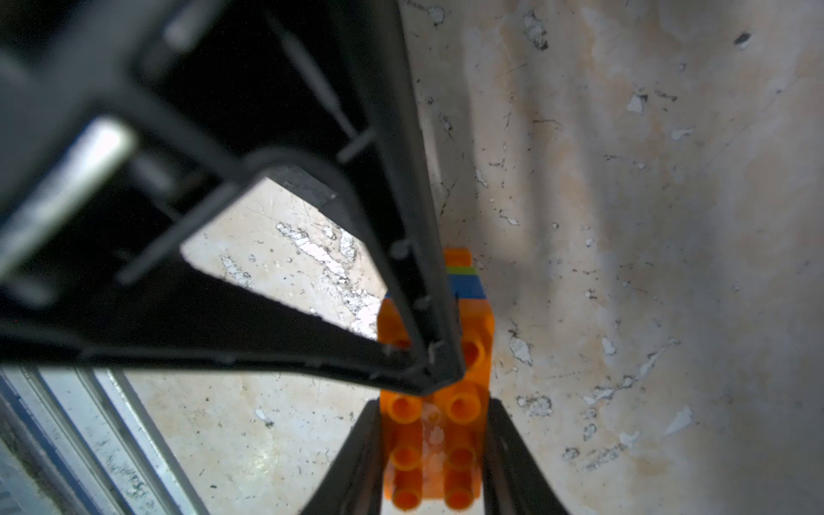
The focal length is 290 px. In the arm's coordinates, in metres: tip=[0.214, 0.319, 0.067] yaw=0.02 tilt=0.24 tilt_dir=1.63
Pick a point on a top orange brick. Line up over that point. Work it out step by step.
Top orange brick: pixel (464, 406)
Spot straight below the gripper: (425, 416)
Offset right in the image ≈ 0.011 m
Offset up in the image ≈ 0.014 m
Image right, in the arm's axes = (cos(yaw), sin(yaw)) = (cos(0.02), sin(0.02)) = (1.000, 0.020)
Image up, in the arm's axes = (-sin(yaw), cos(yaw)) = (-0.020, 1.000)
Move = offset right × image right + offset up × image up = 0.011 × (1.000, 0.020) + 0.014 × (-0.020, 1.000) = (0.011, 0.014) m
New position = tip + move = (0.214, 0.319) + (0.011, 0.014) = (0.225, 0.333) m
Length of the move = √(0.011² + 0.014²) = 0.018 m
Already lined up (within 0.02 m)? 0.018 < 0.02, so yes
